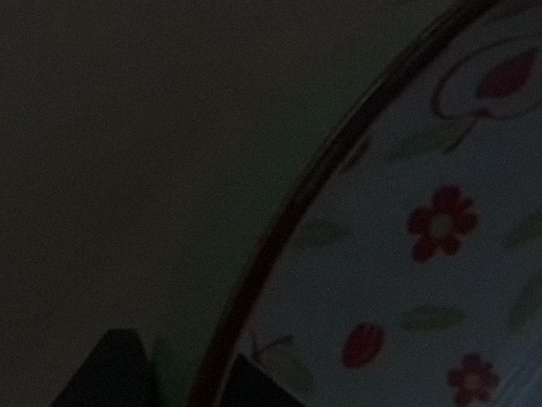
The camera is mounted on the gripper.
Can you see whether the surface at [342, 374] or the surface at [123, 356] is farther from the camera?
The surface at [342, 374].

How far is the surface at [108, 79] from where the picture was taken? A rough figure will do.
13cm.

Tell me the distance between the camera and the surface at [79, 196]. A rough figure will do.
13cm.

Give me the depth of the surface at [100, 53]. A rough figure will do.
13cm.

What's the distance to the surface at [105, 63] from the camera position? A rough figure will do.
13cm.

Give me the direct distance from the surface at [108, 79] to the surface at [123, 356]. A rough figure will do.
5cm.

